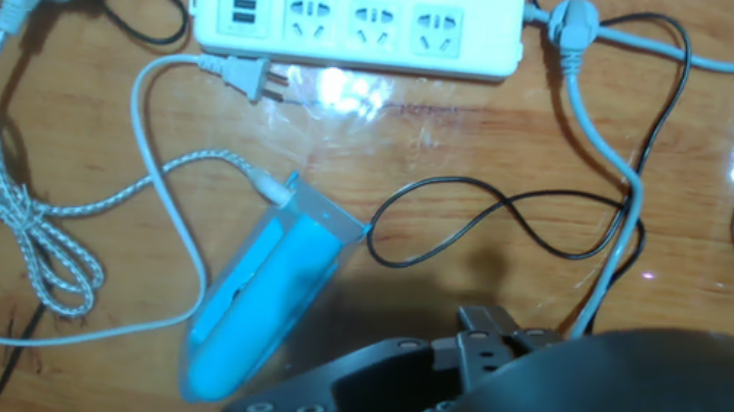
To wedge a folded napkin into the gap between the socket at pixel 437,19 and the long white power strip at pixel 291,3, which side of the long white power strip at pixel 291,3 should it go against, from the camera's view: right or left?
right

From the camera's viewpoint, would 'go right of the long white power strip at pixel 291,3' be a good hint for finding the socket at pixel 437,19?
yes

